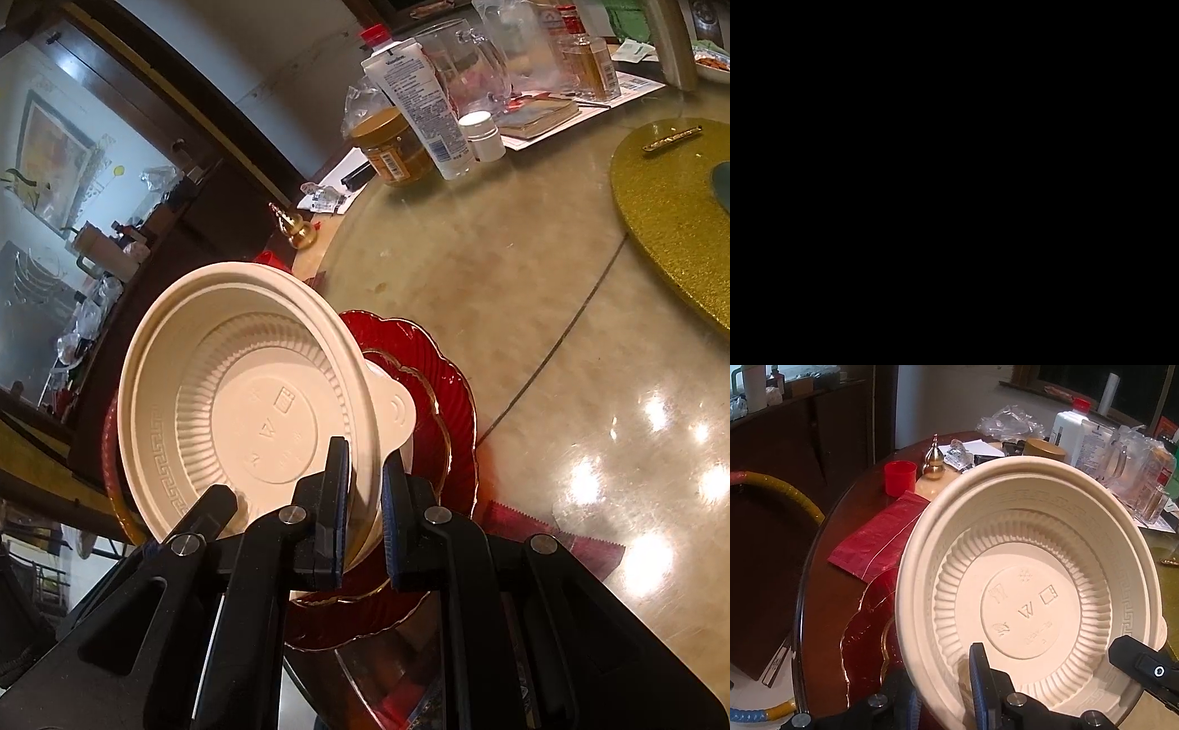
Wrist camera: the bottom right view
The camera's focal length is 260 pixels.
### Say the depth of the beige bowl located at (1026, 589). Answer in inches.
5.6

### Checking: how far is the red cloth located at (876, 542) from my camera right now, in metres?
0.293

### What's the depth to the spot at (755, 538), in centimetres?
72.2

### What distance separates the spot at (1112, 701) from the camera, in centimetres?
10.0

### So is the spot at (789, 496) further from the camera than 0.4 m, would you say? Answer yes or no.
yes

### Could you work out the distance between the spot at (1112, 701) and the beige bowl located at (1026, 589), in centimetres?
8.2

